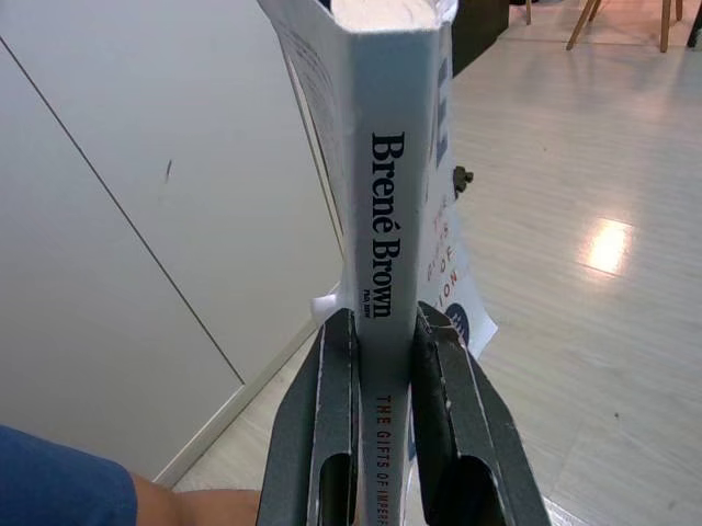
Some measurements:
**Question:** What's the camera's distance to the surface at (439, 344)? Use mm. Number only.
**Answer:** 84

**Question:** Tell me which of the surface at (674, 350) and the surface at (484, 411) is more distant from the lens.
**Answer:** surface at (674, 350)

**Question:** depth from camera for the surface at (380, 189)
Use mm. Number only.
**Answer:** 67

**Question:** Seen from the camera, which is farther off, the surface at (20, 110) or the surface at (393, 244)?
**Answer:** surface at (20, 110)

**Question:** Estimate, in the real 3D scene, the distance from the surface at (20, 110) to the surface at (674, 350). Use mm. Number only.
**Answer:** 1120

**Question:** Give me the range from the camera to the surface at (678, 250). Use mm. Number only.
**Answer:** 1061

